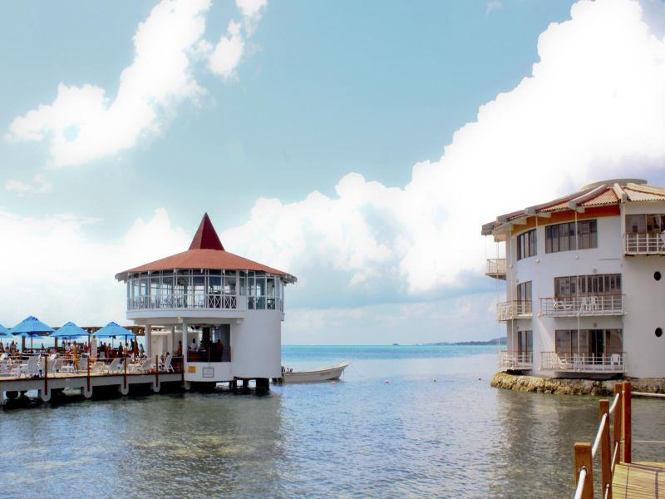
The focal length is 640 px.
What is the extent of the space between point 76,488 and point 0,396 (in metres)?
17.7

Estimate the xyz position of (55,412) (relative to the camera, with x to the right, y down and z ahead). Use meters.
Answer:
(-13.42, 7.91, 31.09)

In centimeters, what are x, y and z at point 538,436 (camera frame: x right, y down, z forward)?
(784, 711, 2447)

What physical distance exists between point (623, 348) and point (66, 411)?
31.0 metres

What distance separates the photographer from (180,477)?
60.0 ft

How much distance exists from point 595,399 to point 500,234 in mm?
16552

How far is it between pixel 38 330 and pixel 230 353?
40.6 feet

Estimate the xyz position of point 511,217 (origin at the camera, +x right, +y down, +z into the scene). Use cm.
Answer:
(1195, -214, 4284)

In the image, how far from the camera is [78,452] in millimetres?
21734

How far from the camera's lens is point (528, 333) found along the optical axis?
4384 cm

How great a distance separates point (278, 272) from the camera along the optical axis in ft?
143

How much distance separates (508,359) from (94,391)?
2676cm

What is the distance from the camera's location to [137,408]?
32531 millimetres

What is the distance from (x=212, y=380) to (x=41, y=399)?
32.1 feet

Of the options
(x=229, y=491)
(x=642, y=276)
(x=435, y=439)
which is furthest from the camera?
(x=642, y=276)

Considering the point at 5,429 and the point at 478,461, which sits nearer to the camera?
the point at 478,461

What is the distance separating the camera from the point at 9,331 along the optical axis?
4338 centimetres

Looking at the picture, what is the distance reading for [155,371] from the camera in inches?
1564

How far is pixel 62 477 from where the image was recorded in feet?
60.5

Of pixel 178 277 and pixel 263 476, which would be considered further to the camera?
pixel 178 277

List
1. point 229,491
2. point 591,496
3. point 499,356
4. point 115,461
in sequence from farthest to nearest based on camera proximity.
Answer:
1. point 499,356
2. point 115,461
3. point 229,491
4. point 591,496

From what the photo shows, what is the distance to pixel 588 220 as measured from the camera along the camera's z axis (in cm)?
3938
